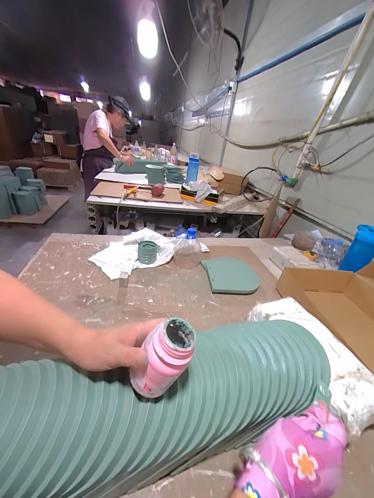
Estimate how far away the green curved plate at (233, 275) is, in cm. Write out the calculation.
Endpoints: (207, 275), (257, 276)
Physical size ≈ 17.4 cm
Size in pixels = √((257 - 207)² + (276 - 275)²) = 50 px
Focal length ≈ 200 px
Depth = focal length · physical size / size in pixels = 200 · 17.4 / 50 = 69.6 cm
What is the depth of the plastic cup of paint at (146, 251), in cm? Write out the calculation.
Endpoints: (147, 240), (147, 265)
Physical size ≈ 8.9 cm
Size in pixels = 265 - 240 = 25 px
Depth = focal length · physical size / size in pixels = 200 · 8.9 / 25 = 71.2 cm
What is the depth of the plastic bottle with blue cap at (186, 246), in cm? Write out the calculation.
Endpoints: (191, 227), (185, 269)
Physical size ≈ 15.5 cm
Size in pixels = √((191 - 185)² + (269 - 227)²) = 42 px
Depth = focal length · physical size / size in pixels = 200 · 15.5 / 42 = 73.8 cm
